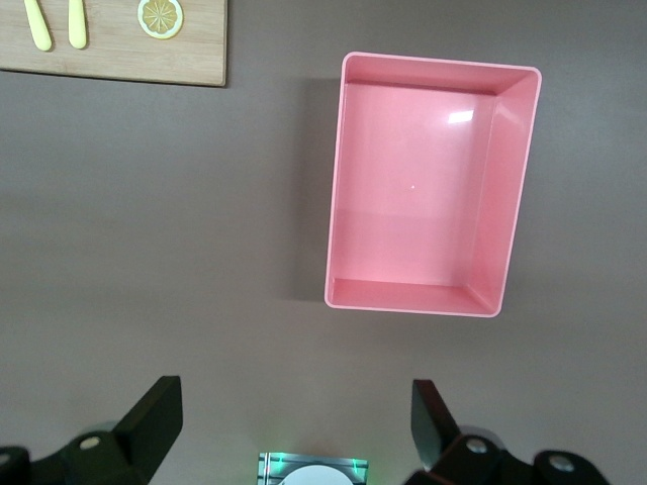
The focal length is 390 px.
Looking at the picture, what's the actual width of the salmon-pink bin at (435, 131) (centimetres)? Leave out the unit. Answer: 24.9
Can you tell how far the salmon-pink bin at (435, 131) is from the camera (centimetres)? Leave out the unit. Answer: 56.4
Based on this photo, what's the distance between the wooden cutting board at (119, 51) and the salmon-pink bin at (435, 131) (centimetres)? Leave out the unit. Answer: 45.2
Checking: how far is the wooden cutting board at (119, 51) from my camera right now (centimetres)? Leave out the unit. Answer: 52.8
